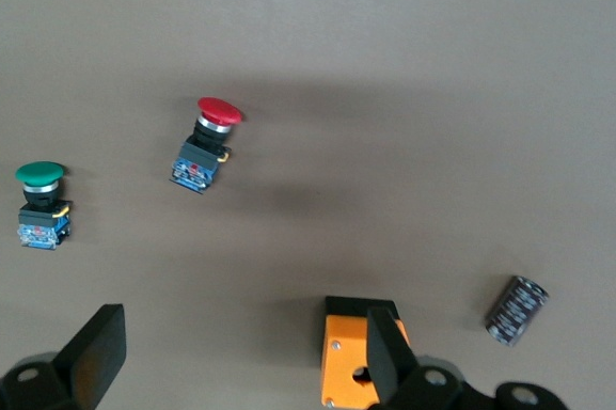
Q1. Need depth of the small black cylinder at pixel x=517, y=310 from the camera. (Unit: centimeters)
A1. 38.6

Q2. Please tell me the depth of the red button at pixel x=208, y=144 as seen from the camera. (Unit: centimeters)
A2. 35.4

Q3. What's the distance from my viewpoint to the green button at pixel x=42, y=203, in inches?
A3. 14.8

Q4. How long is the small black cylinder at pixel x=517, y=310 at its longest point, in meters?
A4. 0.067

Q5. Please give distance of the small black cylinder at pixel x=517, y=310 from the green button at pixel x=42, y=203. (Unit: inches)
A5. 17.8

